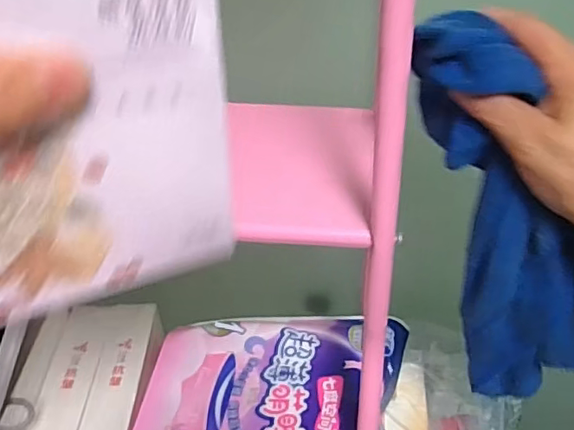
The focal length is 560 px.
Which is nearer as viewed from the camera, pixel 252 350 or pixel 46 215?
pixel 46 215

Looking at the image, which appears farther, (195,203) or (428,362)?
(428,362)

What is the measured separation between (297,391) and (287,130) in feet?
0.762

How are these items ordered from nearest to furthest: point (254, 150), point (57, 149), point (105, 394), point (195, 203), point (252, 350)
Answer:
point (57, 149) < point (195, 203) < point (254, 150) < point (105, 394) < point (252, 350)

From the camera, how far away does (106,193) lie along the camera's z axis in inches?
8.39

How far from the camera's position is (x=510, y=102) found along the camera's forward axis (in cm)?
29.0

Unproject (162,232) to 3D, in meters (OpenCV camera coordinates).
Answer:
(-0.050, 0.007, 0.234)

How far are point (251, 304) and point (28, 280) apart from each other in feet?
1.434

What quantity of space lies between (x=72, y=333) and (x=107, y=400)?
0.089 m

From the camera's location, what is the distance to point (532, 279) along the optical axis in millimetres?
331

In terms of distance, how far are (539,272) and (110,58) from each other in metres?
0.264

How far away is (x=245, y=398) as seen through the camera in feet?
1.616

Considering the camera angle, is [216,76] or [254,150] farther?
[254,150]

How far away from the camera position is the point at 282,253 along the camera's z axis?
641 millimetres

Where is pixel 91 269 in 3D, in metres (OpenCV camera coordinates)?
(-0.076, 0.022, 0.227)

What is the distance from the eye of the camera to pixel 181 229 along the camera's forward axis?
236 mm

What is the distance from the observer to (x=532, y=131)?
0.924ft

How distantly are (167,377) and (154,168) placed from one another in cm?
33.6

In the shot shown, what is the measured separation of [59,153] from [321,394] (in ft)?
1.172

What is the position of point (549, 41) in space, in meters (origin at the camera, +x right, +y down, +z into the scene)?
(0.137, -0.090, 0.288)

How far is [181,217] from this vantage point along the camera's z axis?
0.233 m

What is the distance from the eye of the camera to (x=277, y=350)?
0.531 m

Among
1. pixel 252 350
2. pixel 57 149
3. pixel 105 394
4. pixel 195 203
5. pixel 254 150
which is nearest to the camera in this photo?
pixel 57 149
